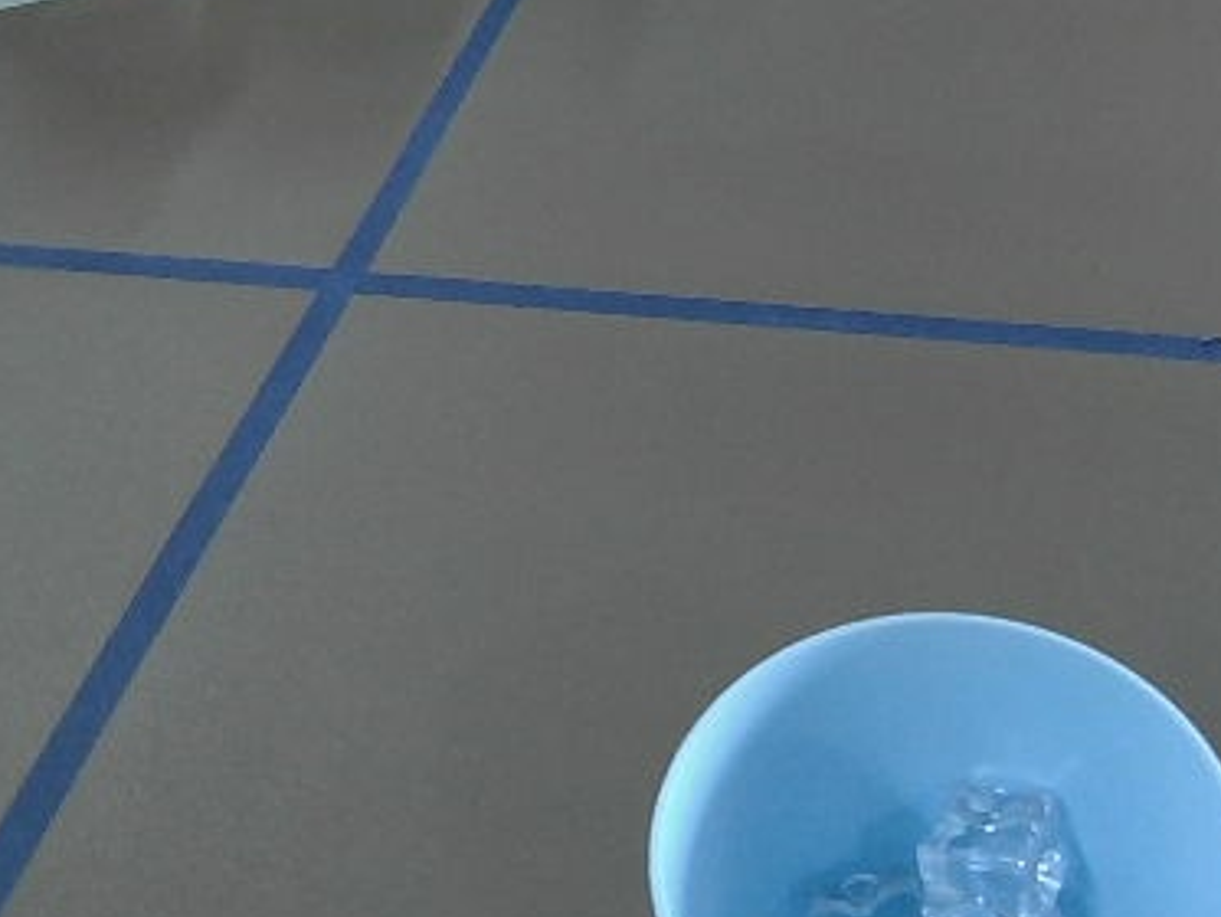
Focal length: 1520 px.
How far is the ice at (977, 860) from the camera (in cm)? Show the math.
Physical size: about 2.3 cm
Endpoints: (917, 850), (1065, 876)
Apparent size = sqrt((1065 - 917)^2 + (876 - 850)^2) = 150 px
Depth = focal length * physical size / apparent size = 1520 * 2.3 / 150 = 23.3 cm
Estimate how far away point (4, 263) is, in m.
0.432
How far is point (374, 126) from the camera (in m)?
0.479
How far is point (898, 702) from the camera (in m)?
0.229
